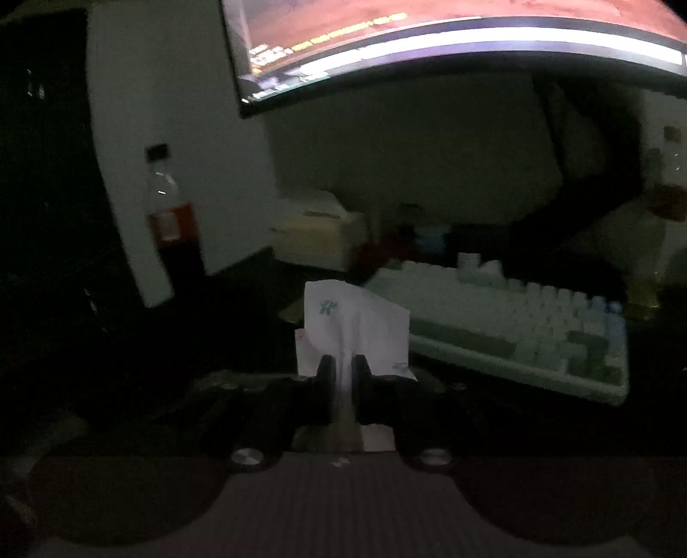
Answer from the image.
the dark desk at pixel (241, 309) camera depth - 16.5 inches
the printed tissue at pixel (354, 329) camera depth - 6.3 inches
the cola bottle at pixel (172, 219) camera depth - 13.3 inches
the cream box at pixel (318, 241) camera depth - 19.2 inches
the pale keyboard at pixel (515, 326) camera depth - 10.6 inches
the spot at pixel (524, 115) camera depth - 14.5 inches
